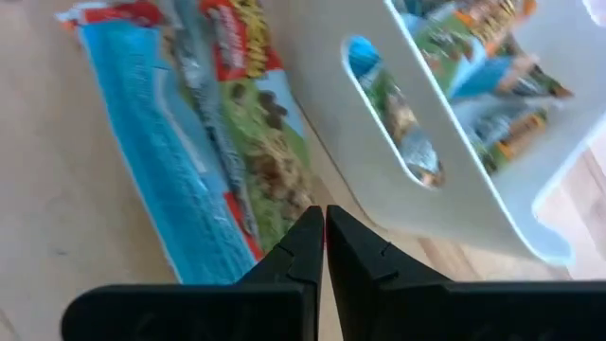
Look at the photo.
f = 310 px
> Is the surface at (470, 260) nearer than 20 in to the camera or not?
Yes
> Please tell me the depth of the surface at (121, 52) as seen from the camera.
11.2 cm
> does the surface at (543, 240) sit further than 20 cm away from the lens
No
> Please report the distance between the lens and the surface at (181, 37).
12.4 cm
